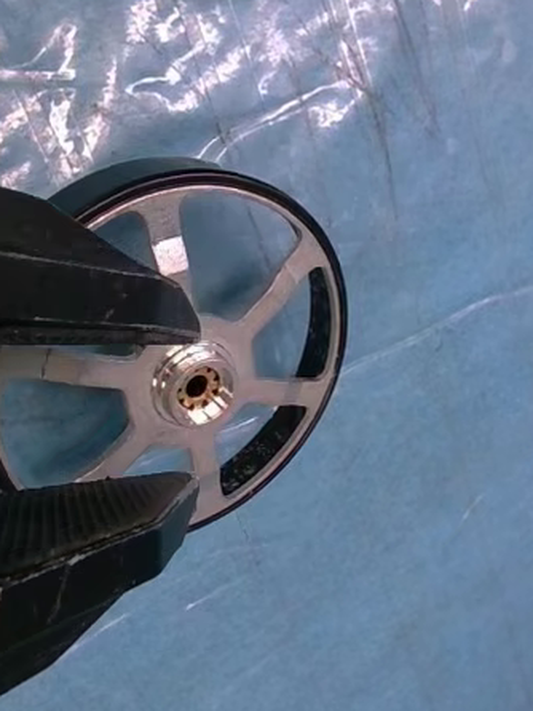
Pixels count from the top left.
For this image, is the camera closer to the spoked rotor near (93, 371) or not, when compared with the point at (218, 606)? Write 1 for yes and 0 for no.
1
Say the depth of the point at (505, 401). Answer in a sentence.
That's 21.6 cm.
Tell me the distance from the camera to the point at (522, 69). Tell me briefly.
19.0 cm.
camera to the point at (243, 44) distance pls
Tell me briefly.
14.6 cm, roughly.
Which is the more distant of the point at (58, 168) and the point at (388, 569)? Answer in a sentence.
The point at (388, 569) sits farther back.
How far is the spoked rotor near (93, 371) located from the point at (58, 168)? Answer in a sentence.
It's about 5.1 cm.
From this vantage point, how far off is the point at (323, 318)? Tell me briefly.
13.7 cm, roughly.
